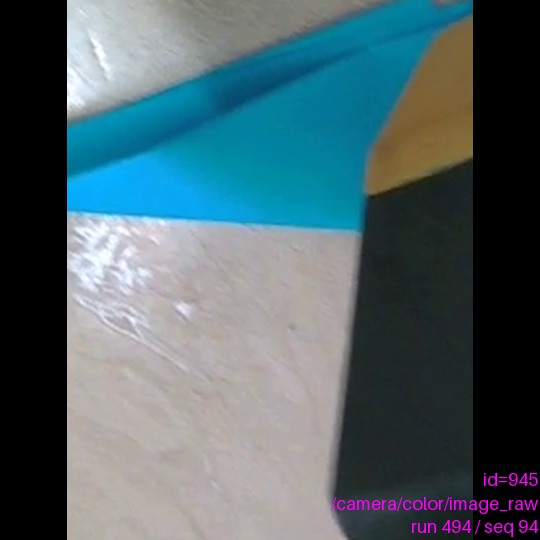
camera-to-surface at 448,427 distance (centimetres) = 6.7
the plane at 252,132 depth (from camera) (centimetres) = 12.8
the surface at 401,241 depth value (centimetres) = 7.8
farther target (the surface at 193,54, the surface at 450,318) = surface at 193,54
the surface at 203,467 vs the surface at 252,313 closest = surface at 252,313
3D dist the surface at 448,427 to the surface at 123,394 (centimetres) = 11.7
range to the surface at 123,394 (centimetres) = 17.2
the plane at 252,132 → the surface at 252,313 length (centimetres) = 4.0
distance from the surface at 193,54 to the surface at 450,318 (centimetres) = 7.0
